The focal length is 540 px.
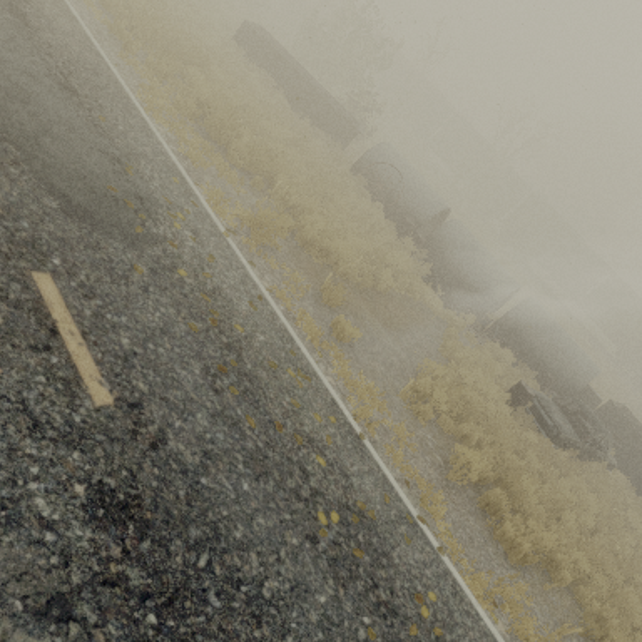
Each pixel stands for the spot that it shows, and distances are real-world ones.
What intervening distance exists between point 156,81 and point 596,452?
48.4 ft

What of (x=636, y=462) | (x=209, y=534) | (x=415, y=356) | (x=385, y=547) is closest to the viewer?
(x=209, y=534)

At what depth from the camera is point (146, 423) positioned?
4.78 metres

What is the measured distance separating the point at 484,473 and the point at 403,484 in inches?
86.9

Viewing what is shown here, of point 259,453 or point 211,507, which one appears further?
point 259,453

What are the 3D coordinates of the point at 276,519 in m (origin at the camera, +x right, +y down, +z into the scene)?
(-0.39, 1.84, 5.02)

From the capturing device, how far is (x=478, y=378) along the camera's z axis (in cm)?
1304

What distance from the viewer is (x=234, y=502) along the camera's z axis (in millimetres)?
4824

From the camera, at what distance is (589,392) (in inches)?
736

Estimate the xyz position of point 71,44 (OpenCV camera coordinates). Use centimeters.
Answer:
(-431, -484, 985)

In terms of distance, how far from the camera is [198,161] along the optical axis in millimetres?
10350

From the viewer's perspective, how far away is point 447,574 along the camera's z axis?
6.40 m

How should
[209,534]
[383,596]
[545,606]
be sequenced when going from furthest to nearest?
1. [545,606]
2. [383,596]
3. [209,534]

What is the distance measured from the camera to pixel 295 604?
447 centimetres

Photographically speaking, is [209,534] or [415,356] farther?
[415,356]

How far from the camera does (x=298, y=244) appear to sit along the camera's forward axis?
1136 centimetres

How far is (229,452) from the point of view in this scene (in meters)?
5.23

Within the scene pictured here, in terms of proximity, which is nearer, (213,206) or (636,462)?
(213,206)

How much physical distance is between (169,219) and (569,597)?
28.8ft

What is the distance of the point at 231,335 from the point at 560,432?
1009cm

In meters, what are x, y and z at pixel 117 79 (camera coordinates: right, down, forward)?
(-3.71, -4.49, 10.37)

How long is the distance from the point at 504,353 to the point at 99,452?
14.8 meters
